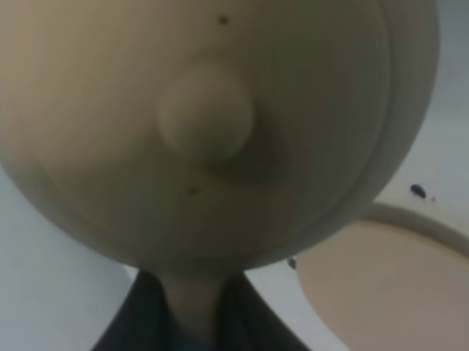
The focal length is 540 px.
What width must the gripper clear to close on the small round knob? Report lengths in inches.
Answer: Approx. 0.6 inches
Depth estimate for the small round knob, please. Report lengths in inches.
Answer: Approx. 3.3 inches
